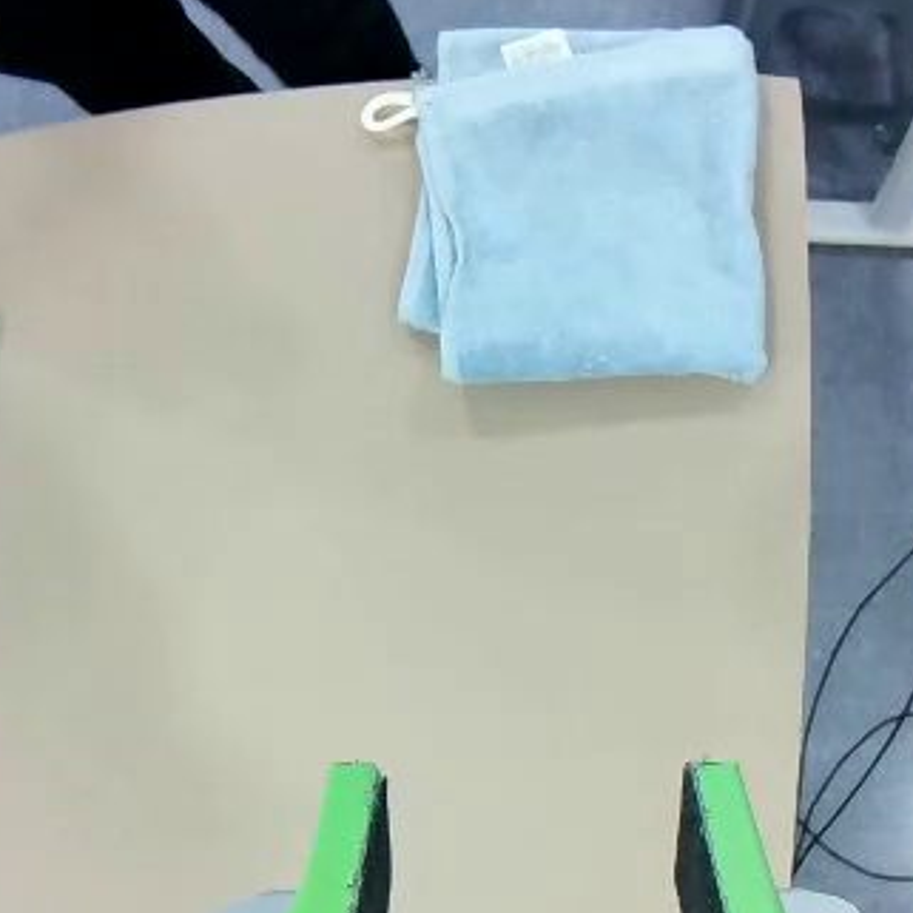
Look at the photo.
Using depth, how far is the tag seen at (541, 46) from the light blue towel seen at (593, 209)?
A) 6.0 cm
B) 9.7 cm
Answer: B)
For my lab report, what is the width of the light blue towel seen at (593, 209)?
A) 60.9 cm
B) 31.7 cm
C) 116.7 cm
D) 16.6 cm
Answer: D)
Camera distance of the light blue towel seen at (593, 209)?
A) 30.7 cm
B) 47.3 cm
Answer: B)
